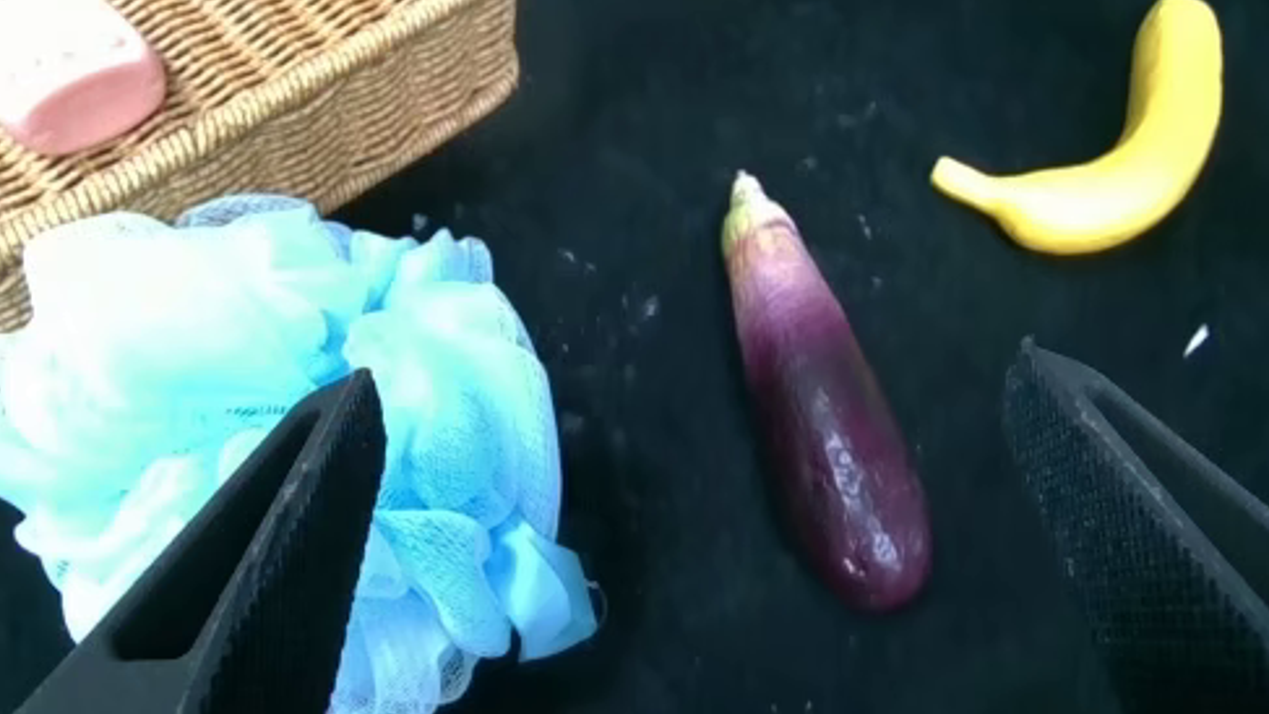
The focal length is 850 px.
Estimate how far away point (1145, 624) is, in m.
0.091
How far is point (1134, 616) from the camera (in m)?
0.093
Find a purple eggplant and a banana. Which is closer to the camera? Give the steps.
Purple eggplant: pixel (853, 493), depth ≈ 26.0 cm
Banana: pixel (1072, 209), depth ≈ 33.4 cm
Depths: 26.0 < 33.4
Closer: purple eggplant
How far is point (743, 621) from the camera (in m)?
0.272
